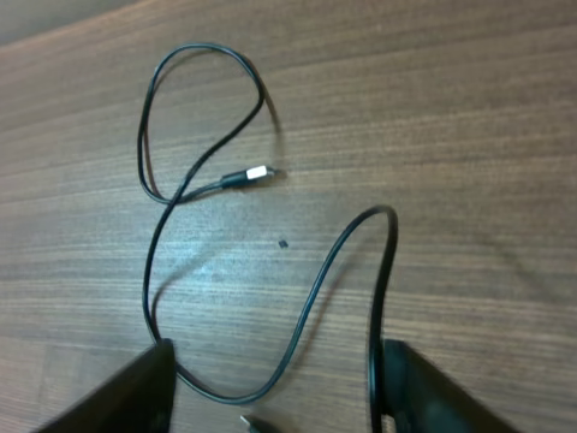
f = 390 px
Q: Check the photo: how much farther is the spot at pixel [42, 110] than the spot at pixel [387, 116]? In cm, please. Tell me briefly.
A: By about 13.1 cm.
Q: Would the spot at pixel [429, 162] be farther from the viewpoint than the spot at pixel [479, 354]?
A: Yes.
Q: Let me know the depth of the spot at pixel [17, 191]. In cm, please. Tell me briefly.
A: Looks like 33.0 cm.
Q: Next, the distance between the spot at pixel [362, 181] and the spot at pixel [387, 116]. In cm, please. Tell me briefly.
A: Roughly 3.9 cm in a straight line.
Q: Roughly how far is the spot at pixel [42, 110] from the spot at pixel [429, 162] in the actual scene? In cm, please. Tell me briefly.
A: I get 33.4 cm.
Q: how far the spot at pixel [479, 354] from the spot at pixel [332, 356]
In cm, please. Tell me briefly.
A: About 6.6 cm apart.
